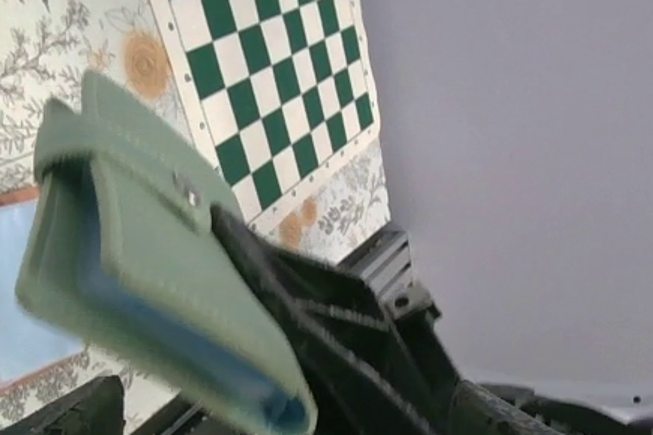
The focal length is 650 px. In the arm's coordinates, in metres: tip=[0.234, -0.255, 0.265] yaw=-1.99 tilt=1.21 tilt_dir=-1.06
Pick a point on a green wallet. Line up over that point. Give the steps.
Green wallet: at (129, 279)
Spot straight below the gripper: (270, 388)
Offset right in the image ≈ -0.038 m
Offset up in the image ≈ 0.025 m
Image right, in the arm's axes = (cos(yaw), sin(yaw)) = (cos(-1.99), sin(-1.99)) = (-0.407, -0.913)
Image up, in the arm's axes = (-sin(yaw), cos(yaw)) = (0.913, -0.407)
Move = offset right * image right + offset up * image up = -0.038 * (-0.407, -0.913) + 0.025 * (0.913, -0.407) = (0.038, 0.025) m
New position = tip + move = (0.234, -0.255) + (0.038, 0.025) = (0.272, -0.230) m
Length of the move = sqrt(0.038^2 + 0.025^2) = 0.045 m
Lined up before moving (within 0.02 m)? 0.045 >= 0.02, so no
